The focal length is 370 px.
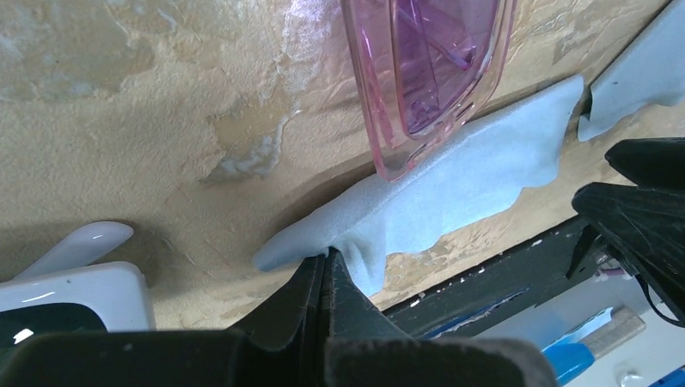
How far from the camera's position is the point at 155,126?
87mm

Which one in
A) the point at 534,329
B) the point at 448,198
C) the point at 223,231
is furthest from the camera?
the point at 534,329

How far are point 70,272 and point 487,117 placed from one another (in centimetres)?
13.2

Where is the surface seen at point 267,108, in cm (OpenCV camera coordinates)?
(-1.9, -2.2, 9.5)

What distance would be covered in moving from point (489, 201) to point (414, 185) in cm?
5.3

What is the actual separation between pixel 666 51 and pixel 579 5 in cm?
5.7

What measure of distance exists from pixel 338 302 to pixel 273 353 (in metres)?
0.051

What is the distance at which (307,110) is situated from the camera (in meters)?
0.101

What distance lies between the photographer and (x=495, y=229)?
204 mm

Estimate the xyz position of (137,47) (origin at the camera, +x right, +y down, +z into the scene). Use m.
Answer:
(-0.041, -0.029, 0.074)

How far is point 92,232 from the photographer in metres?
0.095

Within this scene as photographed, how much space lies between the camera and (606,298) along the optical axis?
441mm

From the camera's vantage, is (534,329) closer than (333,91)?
No

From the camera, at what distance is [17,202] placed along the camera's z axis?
3.36 inches

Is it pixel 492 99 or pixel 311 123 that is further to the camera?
pixel 492 99

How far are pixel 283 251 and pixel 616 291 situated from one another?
1.568ft

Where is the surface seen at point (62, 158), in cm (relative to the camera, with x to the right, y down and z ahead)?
(-6.3, -0.8, 8.3)

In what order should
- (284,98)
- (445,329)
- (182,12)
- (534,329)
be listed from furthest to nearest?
(534,329), (445,329), (284,98), (182,12)

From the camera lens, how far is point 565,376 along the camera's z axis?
488 millimetres

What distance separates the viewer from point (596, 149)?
0.187 meters

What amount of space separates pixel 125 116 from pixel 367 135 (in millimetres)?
66

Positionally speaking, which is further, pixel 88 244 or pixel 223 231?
pixel 223 231

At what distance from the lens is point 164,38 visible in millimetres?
75
